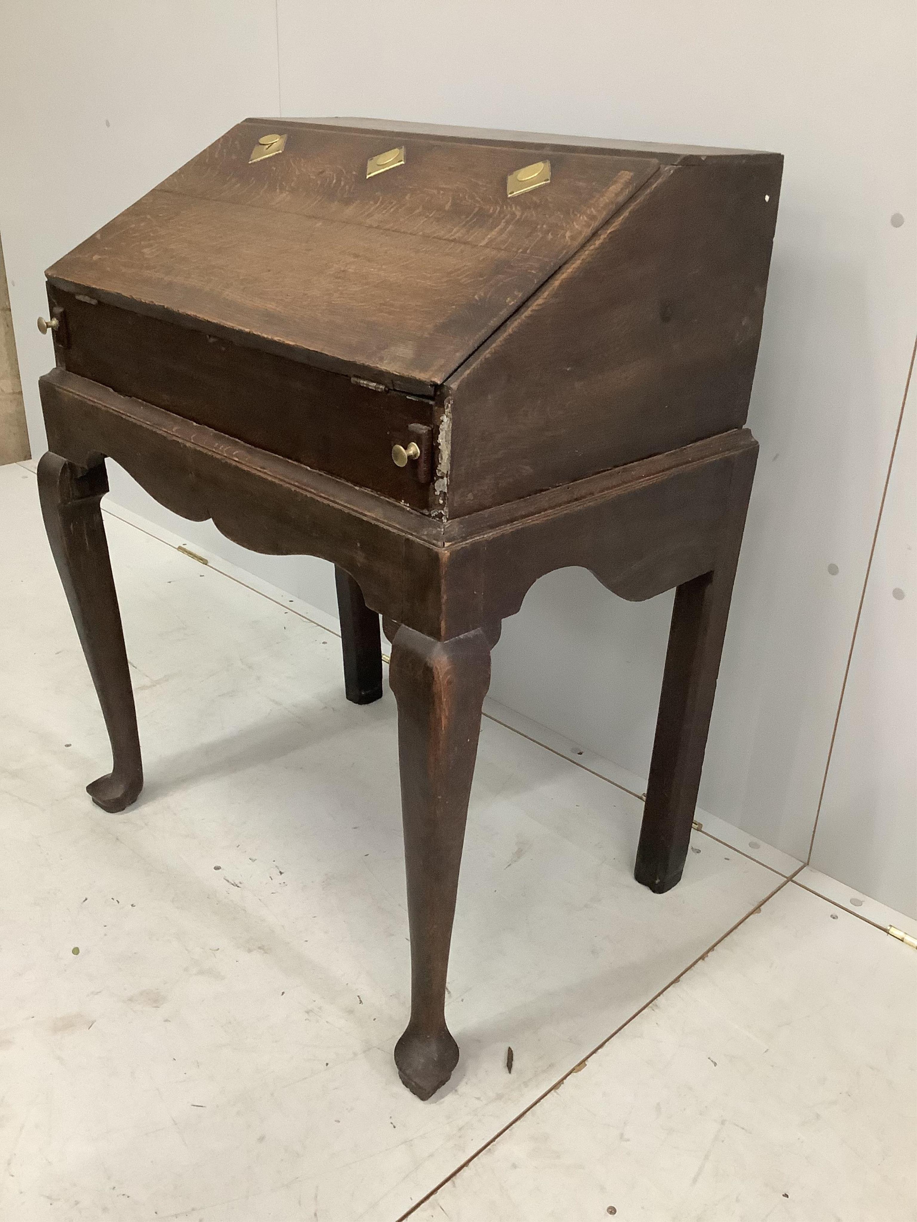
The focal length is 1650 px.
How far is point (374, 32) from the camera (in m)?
2.540
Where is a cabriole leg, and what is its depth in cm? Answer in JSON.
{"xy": [433, 824], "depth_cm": 177.1}
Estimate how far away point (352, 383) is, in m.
1.704
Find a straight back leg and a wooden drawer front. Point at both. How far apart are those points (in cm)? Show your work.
Straight back leg: at (689, 700), depth ≈ 213.7 cm
Wooden drawer front: at (248, 395), depth ≈ 185.4 cm
Difference in the image plane ≈ 64.4 cm
Depth difference = 213.7 - 185.4 = 28.3 cm
Distance = sqrt(difference in the image plane^2 + depth difference^2) = sqrt(64.4^2 + 28.3^2) = 70.3 cm
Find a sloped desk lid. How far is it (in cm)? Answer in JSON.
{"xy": [356, 241], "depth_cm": 184.7}
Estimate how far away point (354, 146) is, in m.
1.997
